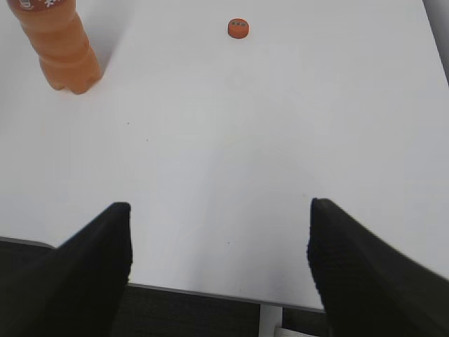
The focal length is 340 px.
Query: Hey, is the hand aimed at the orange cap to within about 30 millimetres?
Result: No
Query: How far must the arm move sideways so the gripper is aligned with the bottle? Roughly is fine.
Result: Left by 160 millimetres
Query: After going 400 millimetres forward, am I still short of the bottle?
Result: No
